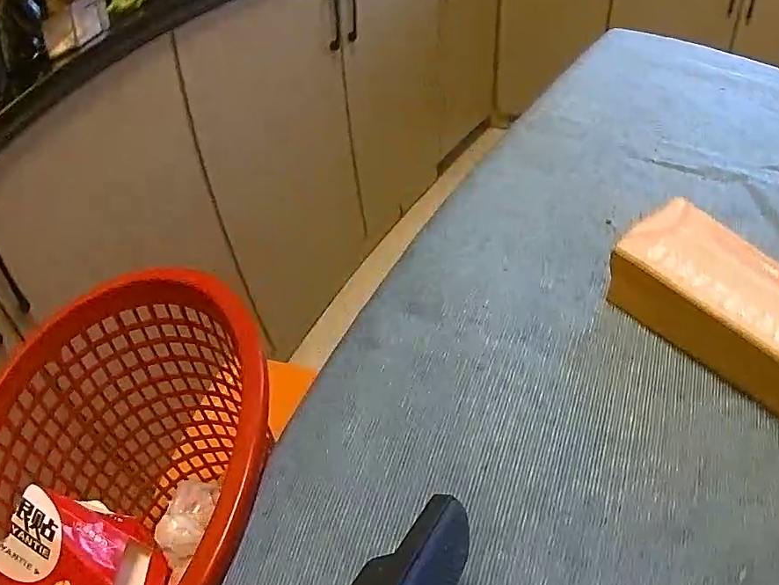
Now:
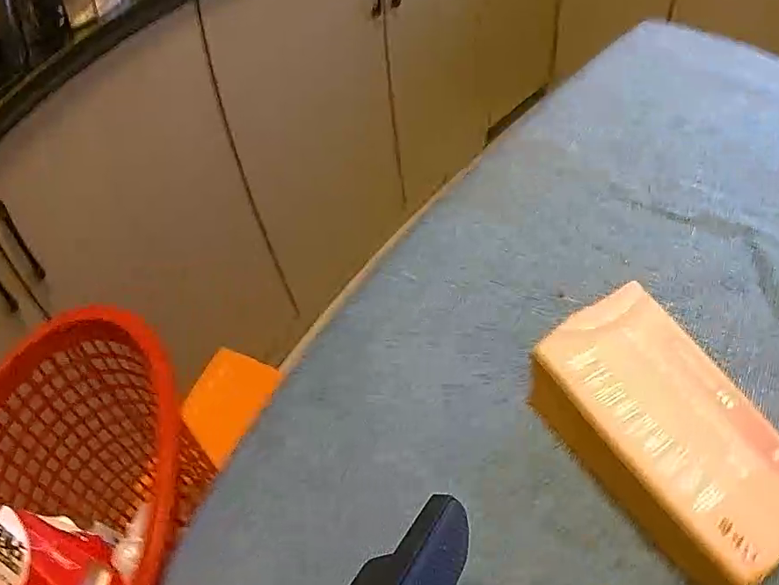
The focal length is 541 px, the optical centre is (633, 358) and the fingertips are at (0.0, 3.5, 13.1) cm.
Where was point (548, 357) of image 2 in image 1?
[628, 251]
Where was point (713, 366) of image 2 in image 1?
[757, 251]
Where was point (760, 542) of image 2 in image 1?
out of view
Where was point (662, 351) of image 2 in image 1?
[715, 243]
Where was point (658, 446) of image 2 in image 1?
[733, 302]
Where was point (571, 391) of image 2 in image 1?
[654, 271]
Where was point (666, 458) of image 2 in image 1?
[742, 309]
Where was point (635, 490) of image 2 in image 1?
[720, 336]
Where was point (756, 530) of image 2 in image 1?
out of view
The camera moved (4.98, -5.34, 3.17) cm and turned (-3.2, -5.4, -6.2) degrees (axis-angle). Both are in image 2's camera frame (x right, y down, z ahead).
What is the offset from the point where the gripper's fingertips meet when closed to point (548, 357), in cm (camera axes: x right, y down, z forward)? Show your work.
Match in image 1: (628, 251)
Lens distortion: small
Corrected for the turn = (628, 251) rotated by (3.2, 5.4, 6.2) degrees = (693, 222)
Disparity in x = 693 - 548 = 145 px
Pixels from centre = 693 - 633 = 60 px
Depth = (focal length * move right - pixels from centre * move ahead) / disparity = (541 * 4.98 - 60 * 3.17) / 145 = (2694.18 - 190.2) / 145 = 2503.98 / 145 = 17.3 cm
Right of the camera = (x - centre x) * depth / focal length = (548 - 633) * 17.3 / 541 = -2.7 cm
Down from the camera = (y - centre y) * depth / focal length = (357 - 358) * 17.3 / 541 = 0.0 cm
Offset = (right, down, depth) - fingertips = (-2.7, 0.0, 17.3) - (0.0, 3.5, 13.1) = (-2.7, -3.5, 4.2) cm
Would closing now pinch that exact spot? no
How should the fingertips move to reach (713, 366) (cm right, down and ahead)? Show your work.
Match in image 1: (757, 251)
Lens distortion: small
Corrected for the turn = (757, 251) rotated by (3.2, 5.4, 6.2) degrees = (827, 233)
Disparity in y = 233 - 366 = -133 px
Pixels from centre = 233 - 358 = -125 px
Depth = (focal length * move down - pixels from centre * move ahead) / disparity = (541 * (-5.34) - (-125) * 3.17) / (-133) = (-2888.94 - (-396.25)) / (-133) = -2492.69 / (-133) = 18.7 cm
Right of the camera = (x - centre x) * depth / focal length = (713 - 633) * 18.7 / 541 = 2.8 cm
Down from the camera = (y - centre y) * depth / focal length = (366 - 358) * 18.7 / 541 = 0.3 cm
Offset = (right, down, depth) - fingertips = (2.8, 0.3, 18.7) - (0.0, 3.5, 13.1) = (2.8, -3.2, 5.6) cm
Would closing now pinch that exact spot? no
